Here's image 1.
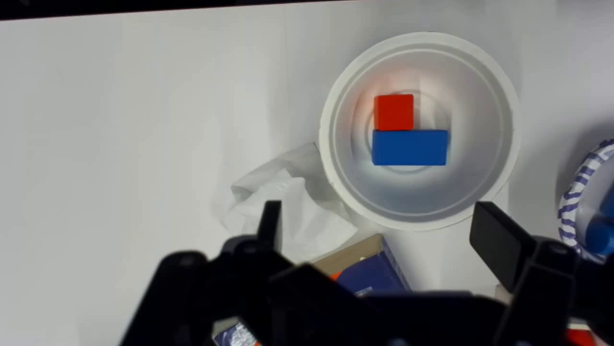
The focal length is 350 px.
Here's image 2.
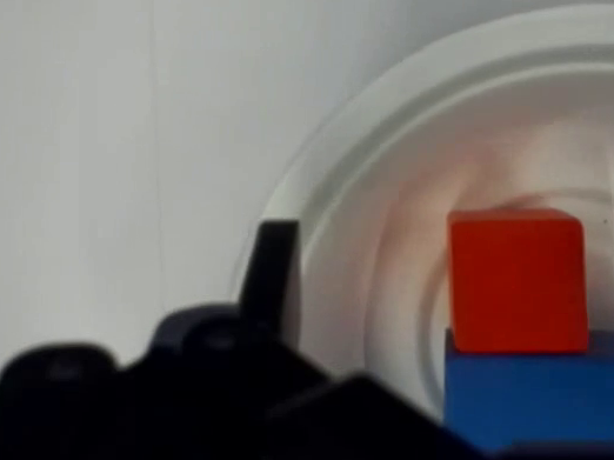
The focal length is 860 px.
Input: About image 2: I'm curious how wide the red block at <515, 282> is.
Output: Around 3.0 cm, I'd say.
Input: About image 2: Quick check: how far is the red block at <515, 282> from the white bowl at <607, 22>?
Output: 6.2 cm or so.
